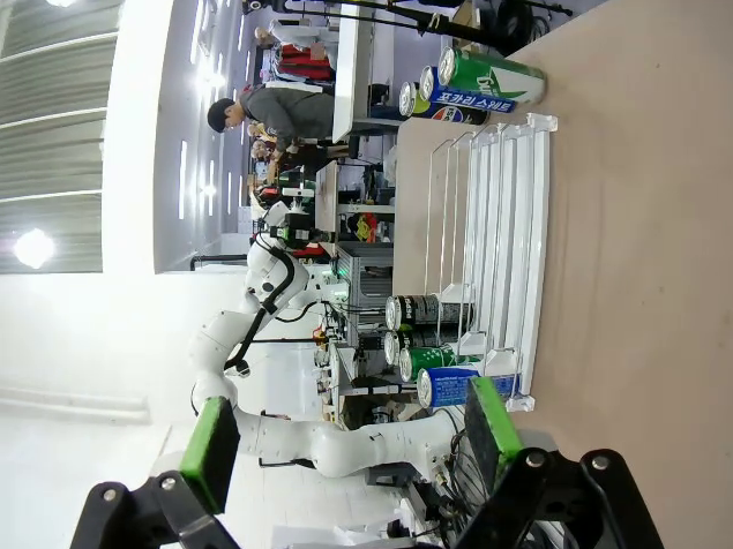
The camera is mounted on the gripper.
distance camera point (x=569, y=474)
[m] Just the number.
0.092
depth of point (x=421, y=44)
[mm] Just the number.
3030
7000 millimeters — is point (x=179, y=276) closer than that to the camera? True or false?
True.
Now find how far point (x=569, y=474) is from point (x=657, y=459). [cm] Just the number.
31.6
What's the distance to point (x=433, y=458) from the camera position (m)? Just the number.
1.053
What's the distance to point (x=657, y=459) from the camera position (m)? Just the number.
0.293
